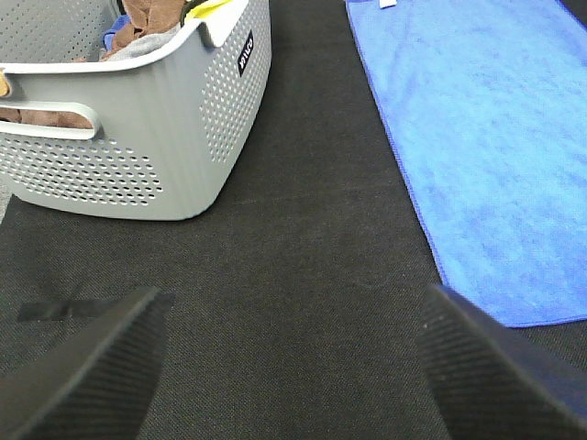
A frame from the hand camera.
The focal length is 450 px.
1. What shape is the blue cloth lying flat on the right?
It looks rectangular, with fairly straight edges and part of it cut off by the frame.
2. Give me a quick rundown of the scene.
A grey perforated plastic basket holding bunched-up cloths sits at the upper left on a black fabric-like surface. A light blue cloth is spread flat on the right. Two dark, blurry gripper fingers poke in from the bottom edge.
3. Give me the depth of the towel near <486, 155>. I need it in inches. Number only.
19.7
4. distance the basket near <146, 137> and the surface at <166, 87>
I need it in inches. Number only.
1.9
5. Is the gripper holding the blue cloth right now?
No, nothing is between the fingers.
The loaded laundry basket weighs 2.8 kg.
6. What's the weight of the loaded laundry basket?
The loaded laundry basket weighs 2.8 kg.
